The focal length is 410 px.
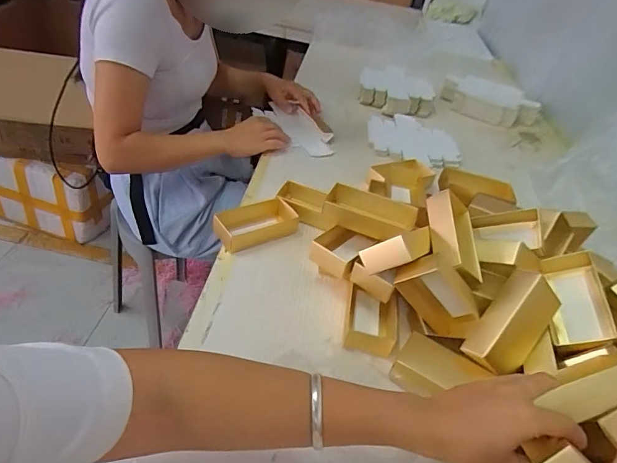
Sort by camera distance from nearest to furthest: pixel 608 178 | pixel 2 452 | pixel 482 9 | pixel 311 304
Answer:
pixel 2 452
pixel 311 304
pixel 608 178
pixel 482 9

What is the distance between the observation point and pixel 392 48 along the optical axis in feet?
4.680

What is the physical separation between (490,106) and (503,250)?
0.769 meters

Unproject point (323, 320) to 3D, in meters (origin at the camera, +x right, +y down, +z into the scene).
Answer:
(0.016, 0.110, 0.509)

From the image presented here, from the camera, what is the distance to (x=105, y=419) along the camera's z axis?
0.232m

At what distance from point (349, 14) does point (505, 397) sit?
1.407 meters

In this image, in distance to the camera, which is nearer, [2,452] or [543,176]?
[2,452]

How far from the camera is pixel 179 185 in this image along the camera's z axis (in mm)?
891

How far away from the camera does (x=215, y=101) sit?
1.000 m

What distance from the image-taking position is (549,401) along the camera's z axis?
351 mm

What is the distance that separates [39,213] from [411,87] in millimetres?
1346

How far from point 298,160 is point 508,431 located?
0.635 meters

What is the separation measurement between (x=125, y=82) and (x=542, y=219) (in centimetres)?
66.0

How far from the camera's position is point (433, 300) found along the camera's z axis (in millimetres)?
530

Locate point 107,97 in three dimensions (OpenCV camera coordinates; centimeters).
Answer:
(-34.5, -22.9, 69.5)

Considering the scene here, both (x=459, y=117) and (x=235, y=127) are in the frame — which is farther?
(x=459, y=117)

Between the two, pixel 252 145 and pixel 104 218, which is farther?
pixel 104 218

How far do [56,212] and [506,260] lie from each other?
149.4 centimetres

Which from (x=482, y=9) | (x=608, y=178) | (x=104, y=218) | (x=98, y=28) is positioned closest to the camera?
(x=98, y=28)

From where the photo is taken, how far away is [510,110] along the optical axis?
3.778 feet

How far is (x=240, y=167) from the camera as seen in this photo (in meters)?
0.978

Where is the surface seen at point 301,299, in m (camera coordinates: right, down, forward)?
(-0.012, 0.087, 0.530)

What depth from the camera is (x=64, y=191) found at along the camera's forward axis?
55.37 inches
